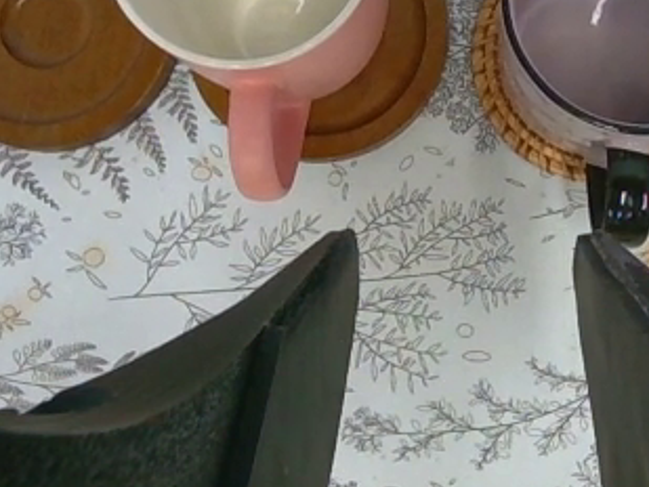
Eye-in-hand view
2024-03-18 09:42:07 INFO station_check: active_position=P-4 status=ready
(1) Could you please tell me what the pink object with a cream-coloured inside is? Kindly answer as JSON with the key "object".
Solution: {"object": "mug"}
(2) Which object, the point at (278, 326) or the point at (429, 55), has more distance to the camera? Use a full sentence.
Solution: In this photo, of the point at (278, 326) and the point at (429, 55), the more distant one is the point at (429, 55).
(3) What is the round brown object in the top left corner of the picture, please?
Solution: It is a wooden coaster.
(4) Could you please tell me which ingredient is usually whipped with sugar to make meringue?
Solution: Egg whites
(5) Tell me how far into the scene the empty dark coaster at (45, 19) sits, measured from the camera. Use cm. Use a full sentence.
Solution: Relative to the camera, the empty dark coaster at (45, 19) sits at a depth of 36.2 cm.
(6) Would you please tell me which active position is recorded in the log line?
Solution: P-4
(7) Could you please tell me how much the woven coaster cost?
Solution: I can't tell from the photo how much the woven coaster cost.
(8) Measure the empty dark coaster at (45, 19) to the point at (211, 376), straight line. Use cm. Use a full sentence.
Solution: Going straight from the empty dark coaster at (45, 19) to the point at (211, 376) covers 31.5 cm.
